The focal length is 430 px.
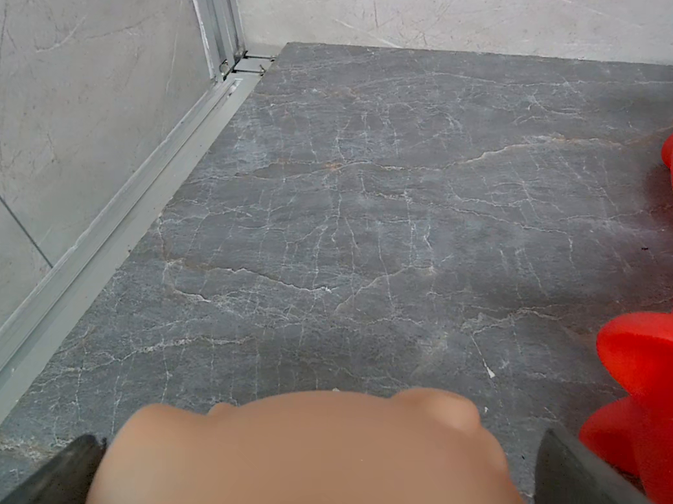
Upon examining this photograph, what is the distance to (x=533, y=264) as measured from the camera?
243 millimetres

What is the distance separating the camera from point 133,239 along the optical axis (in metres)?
0.28

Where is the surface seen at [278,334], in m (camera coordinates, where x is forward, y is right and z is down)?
(0.225, -0.030, 0.038)

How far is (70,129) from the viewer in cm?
30.7

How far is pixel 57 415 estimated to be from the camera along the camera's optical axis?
0.20 meters

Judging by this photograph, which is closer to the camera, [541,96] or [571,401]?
[571,401]

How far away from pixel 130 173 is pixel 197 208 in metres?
0.11

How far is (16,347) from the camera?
0.25 m

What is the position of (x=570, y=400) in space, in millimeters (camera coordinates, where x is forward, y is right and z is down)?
(197, 101, 59)

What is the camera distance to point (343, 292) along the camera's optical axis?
23.8cm

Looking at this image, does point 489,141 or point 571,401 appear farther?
point 489,141

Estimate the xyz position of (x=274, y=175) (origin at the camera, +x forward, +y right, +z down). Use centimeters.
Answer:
(30.3, -4.4, -5.2)

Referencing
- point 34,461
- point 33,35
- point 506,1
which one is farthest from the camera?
point 506,1

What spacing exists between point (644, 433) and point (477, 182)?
0.567ft

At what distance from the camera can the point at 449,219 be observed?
0.27 meters

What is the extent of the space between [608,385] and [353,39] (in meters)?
0.35

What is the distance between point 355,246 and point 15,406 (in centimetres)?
18.8

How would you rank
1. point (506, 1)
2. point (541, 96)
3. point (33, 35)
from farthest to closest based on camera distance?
point (506, 1) > point (541, 96) > point (33, 35)

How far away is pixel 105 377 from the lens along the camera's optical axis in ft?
0.71

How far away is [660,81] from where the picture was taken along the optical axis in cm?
34.8

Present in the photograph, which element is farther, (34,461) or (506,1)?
(506,1)

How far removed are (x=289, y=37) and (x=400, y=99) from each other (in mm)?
160

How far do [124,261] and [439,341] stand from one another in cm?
19.0
